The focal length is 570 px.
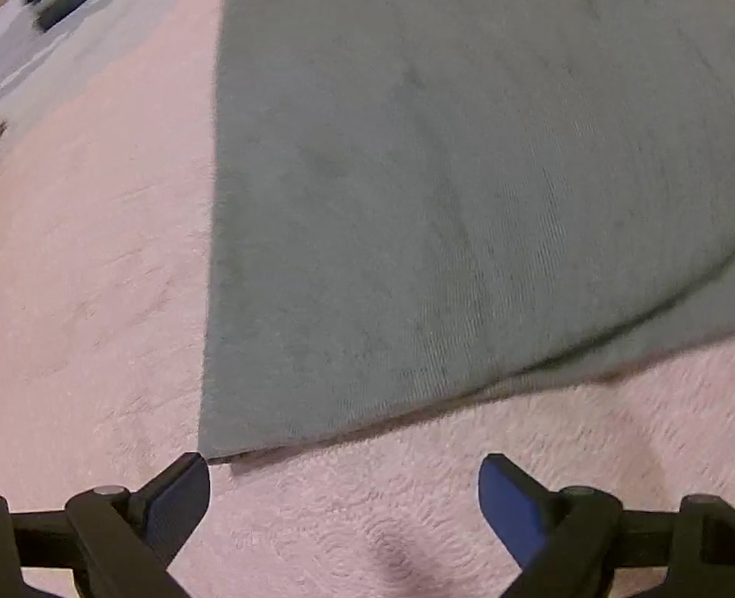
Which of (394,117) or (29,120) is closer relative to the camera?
(394,117)

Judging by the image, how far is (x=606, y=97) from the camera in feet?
0.74

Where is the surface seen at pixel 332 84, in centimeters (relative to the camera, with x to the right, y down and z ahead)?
(-1.8, -11.9, 29.6)

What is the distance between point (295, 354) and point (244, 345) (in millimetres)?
31

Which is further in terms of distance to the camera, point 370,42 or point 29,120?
point 29,120

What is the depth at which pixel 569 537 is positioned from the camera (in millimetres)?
82

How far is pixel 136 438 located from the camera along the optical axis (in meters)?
0.29

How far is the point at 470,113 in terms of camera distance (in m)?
0.25

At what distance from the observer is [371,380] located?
9.01 inches

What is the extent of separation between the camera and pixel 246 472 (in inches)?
9.63

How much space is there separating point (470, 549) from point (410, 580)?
0.03m

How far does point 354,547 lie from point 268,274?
0.14 meters

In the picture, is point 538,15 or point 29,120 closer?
point 538,15

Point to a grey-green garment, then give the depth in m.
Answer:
[475,170], 0.239 m

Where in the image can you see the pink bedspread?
(71, 299)

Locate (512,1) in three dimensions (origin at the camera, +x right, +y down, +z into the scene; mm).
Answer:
(78, -160, 266)

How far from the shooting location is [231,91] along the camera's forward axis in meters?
0.34

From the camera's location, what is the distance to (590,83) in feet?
0.76
